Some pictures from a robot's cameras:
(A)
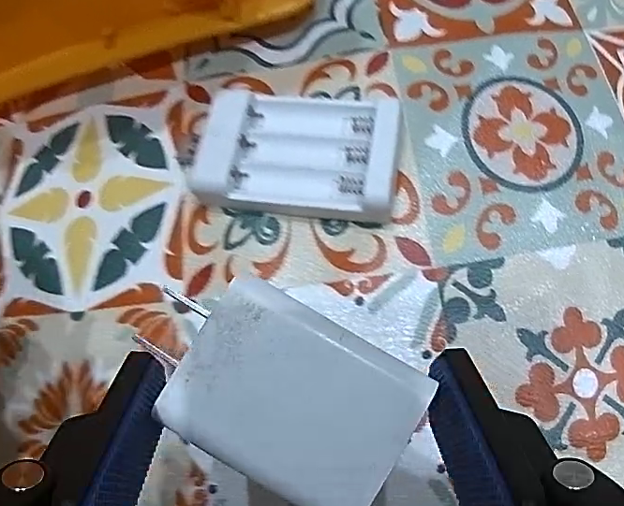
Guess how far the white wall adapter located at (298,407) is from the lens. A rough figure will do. 11 cm
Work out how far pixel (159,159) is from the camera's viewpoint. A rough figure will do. 24 cm
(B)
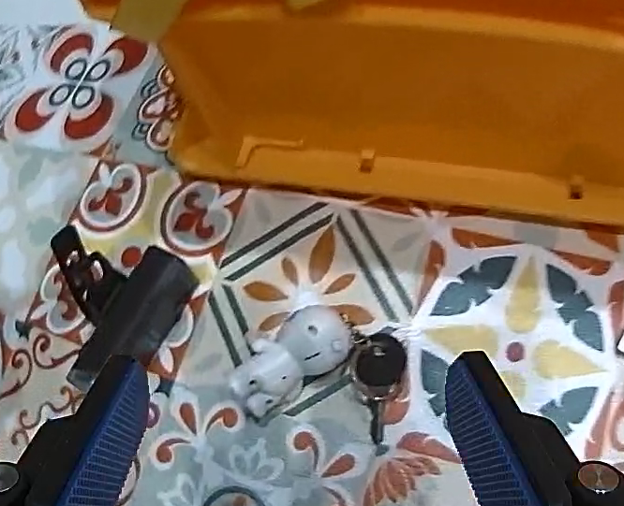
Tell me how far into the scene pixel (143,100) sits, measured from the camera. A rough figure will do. 32 cm
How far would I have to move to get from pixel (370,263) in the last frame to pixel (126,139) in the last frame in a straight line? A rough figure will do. 16 cm
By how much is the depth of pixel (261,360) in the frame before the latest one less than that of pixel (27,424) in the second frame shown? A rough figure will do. 14 cm
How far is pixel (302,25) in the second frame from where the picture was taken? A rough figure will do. 17 cm
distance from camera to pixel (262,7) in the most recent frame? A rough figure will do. 17 cm
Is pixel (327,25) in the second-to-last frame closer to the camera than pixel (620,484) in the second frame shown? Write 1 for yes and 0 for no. 0
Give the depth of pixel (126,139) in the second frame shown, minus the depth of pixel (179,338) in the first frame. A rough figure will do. 10 cm
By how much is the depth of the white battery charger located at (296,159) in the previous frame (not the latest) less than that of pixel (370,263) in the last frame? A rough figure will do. 4 cm
